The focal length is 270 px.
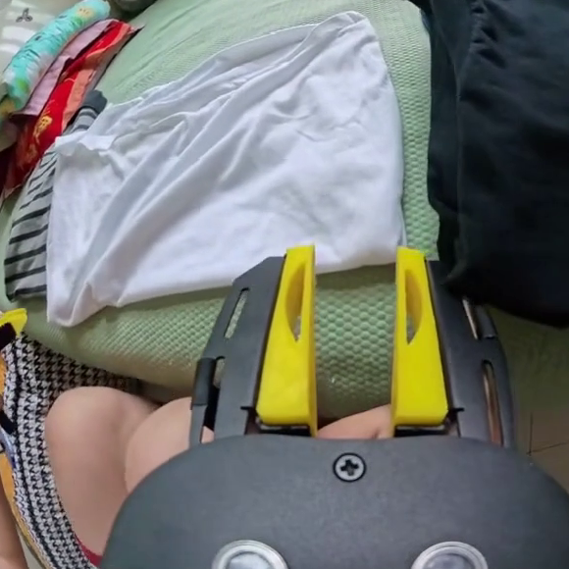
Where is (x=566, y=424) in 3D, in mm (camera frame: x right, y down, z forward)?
(638, 374, 375)

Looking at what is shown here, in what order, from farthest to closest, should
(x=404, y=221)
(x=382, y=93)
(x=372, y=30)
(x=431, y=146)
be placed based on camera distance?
(x=372, y=30), (x=382, y=93), (x=404, y=221), (x=431, y=146)

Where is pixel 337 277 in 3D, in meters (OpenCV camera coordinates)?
(0.040, -0.006, 0.208)

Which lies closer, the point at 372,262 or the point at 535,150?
the point at 535,150

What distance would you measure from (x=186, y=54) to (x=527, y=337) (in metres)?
0.645

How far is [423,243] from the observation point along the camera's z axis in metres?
0.180

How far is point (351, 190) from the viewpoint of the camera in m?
0.215

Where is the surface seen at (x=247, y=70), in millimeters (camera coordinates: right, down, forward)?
(-69, -287, 312)

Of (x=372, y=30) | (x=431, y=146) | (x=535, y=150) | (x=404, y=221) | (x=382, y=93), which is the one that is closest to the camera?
(x=535, y=150)

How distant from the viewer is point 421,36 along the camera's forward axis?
219 millimetres

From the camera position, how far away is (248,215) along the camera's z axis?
9.92 inches

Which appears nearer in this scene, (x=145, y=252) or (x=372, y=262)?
(x=372, y=262)

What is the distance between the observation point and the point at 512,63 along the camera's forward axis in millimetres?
77

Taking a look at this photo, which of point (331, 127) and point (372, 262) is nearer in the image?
point (372, 262)

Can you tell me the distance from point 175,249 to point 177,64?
388mm

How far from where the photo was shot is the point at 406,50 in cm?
22.3

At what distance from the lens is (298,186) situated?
0.237m

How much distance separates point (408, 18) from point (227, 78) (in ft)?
0.881

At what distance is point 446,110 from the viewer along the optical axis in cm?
12.2

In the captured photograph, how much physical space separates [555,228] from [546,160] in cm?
3.0

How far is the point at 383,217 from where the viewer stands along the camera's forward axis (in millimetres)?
199

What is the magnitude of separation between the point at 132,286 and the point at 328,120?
10.74 inches
